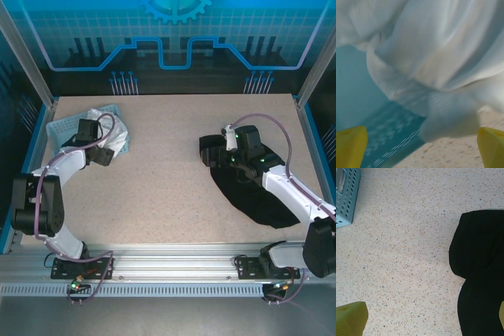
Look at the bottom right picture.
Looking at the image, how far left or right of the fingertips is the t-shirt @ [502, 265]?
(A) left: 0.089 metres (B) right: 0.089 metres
B
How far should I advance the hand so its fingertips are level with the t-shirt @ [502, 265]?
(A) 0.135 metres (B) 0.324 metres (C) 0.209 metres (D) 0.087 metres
D
